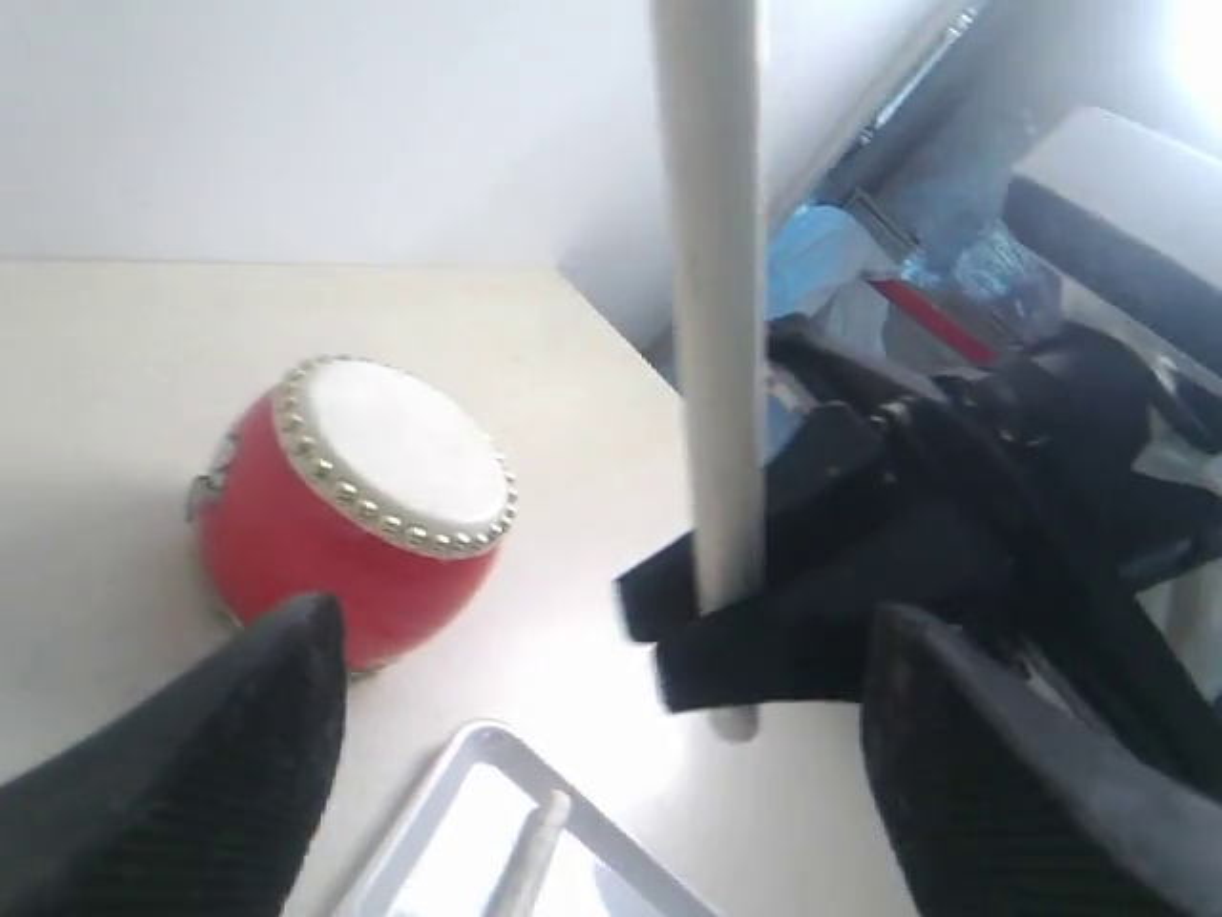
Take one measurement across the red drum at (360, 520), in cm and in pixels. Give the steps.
Actual size ≈ 13.4 cm
Edges: (229, 430), (471, 597)
Size in the image = √((471 − 229)² + (597 − 430)²) = 294 px
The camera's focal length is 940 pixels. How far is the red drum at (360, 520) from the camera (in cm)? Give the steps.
Distance from the camera = focal length × actual size / size in the image = 940 × 13.4 / 294 = 42.8 cm
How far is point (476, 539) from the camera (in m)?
0.424
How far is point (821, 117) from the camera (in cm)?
133.7
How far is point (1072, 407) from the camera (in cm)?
20.1
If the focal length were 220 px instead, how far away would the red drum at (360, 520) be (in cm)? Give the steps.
Distance from the camera = focal length × actual size / size in the image = 220 × 13.4 / 294 = 10.0 cm
